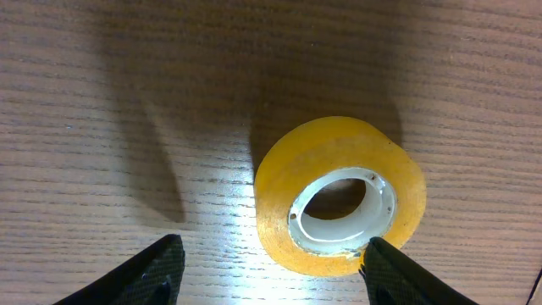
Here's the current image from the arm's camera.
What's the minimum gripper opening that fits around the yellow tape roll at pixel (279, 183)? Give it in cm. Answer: 5.3 centimeters.
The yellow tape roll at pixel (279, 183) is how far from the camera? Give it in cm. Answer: 8.3 centimeters.
